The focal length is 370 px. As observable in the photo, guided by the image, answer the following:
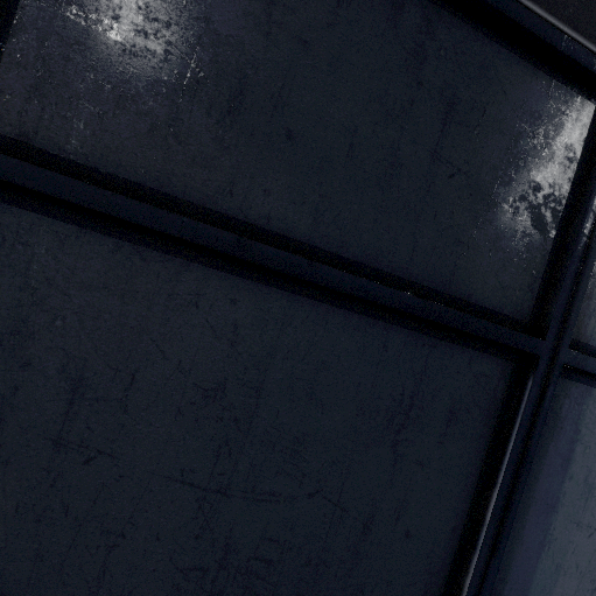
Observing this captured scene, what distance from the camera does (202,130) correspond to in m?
1.09

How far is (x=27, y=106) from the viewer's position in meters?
1.00

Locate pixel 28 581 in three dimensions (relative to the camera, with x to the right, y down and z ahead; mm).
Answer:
(-745, 790, 1068)

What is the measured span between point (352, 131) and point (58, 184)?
0.83m

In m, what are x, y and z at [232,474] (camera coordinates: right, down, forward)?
(-0.20, 0.55, 1.17)

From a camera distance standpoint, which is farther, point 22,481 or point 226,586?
point 226,586

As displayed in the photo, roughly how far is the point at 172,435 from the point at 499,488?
1189 mm

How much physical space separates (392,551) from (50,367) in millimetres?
1275

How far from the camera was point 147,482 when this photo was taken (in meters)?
1.12

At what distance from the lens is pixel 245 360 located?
1156 millimetres

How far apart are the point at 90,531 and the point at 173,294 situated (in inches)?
28.3

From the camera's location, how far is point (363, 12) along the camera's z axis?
1163 mm

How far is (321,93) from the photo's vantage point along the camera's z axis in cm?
115

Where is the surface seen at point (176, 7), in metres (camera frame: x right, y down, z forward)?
(-0.32, -0.79, 1.05)

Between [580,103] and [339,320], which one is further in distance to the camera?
[580,103]

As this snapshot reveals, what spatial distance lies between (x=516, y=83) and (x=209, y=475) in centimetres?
168

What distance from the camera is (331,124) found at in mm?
1166

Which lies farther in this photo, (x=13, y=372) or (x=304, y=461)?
(x=304, y=461)

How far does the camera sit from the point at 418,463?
4.31 ft

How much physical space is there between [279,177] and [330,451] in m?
0.90

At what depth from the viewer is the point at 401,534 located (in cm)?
132

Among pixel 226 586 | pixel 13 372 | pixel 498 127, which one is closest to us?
pixel 13 372

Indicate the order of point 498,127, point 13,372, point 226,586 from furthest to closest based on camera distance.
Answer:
point 498,127 → point 226,586 → point 13,372
